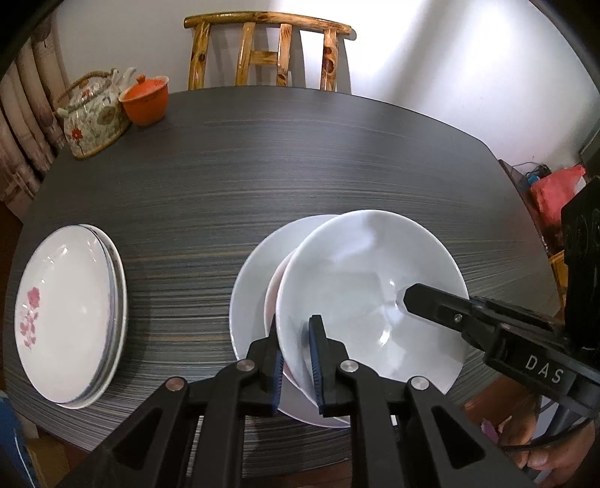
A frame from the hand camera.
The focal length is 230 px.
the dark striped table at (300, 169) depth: 27.2 cm
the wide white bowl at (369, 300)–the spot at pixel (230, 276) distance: 12.2 cm
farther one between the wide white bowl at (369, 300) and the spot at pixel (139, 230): the spot at pixel (139, 230)
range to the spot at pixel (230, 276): 20.2 cm
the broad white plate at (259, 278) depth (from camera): 13.8 cm
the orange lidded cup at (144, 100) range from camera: 22.5 cm
